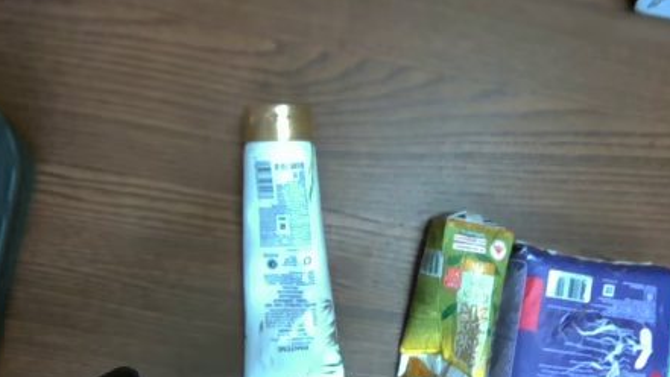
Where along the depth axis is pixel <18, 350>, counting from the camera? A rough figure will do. The depth at pixel <18, 350> is 37 cm.
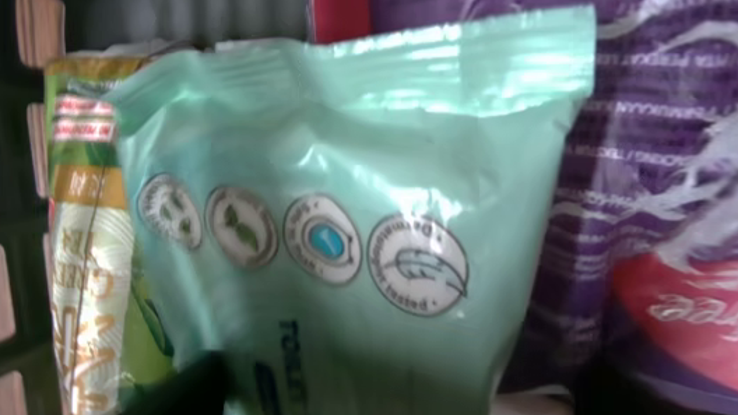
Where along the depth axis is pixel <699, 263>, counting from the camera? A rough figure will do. The depth at pixel <699, 263> is 7 cm.
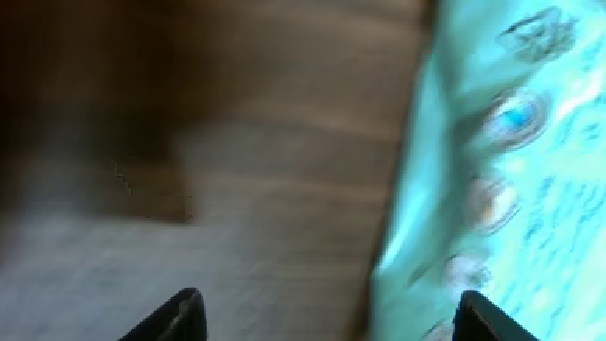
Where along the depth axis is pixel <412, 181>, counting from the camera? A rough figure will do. The depth at pixel <412, 181> is 12 cm.
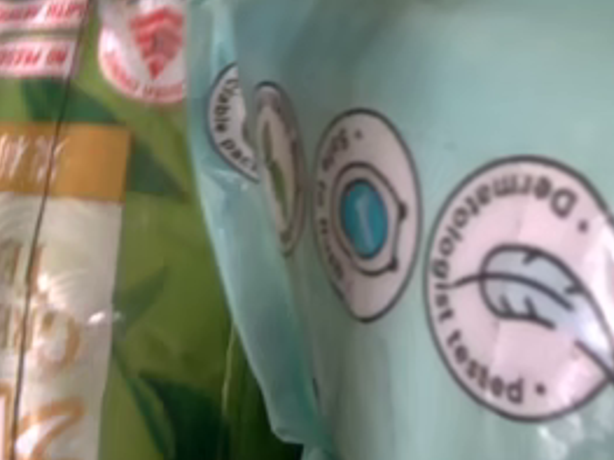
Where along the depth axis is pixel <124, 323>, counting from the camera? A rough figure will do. The depth at pixel <124, 323> is 9 cm.
